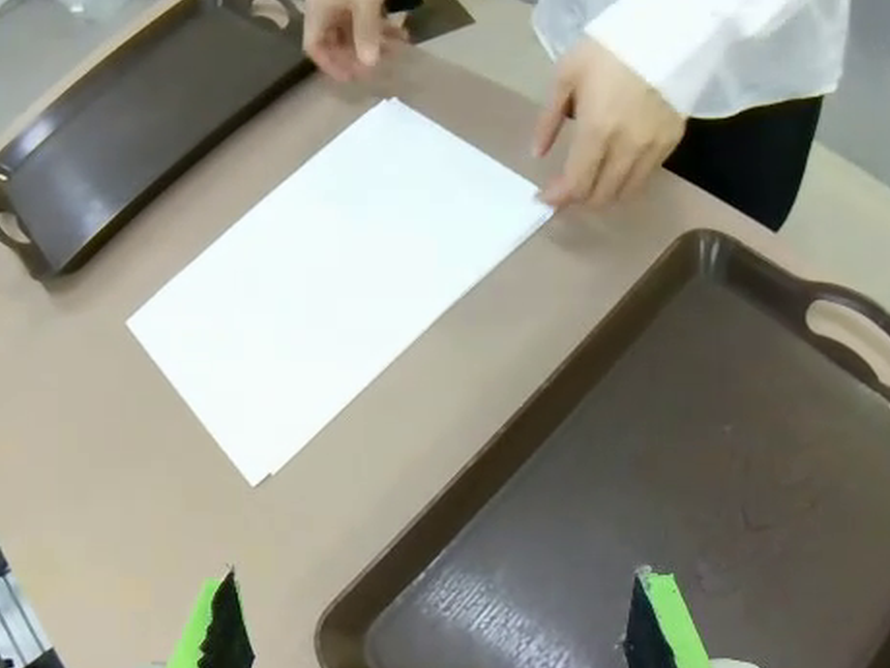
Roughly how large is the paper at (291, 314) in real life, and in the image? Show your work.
Real size ≈ 31.5 cm
Edges: (189, 406), (476, 149)
Apparent size = √((476 - 189)² + (406 - 149)²) = 385 px
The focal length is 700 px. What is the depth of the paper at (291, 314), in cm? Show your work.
Depth = focal length × real size / apparent size = 700 × 31.5 / 385 = 57.3 cm
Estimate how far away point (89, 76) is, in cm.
73.1
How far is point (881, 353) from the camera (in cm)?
41.0
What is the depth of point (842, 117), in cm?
154.8
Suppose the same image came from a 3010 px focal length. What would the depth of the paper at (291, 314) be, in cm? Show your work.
Depth = focal length × real size / apparent size = 3010 × 31.5 / 385 = 246.3 cm
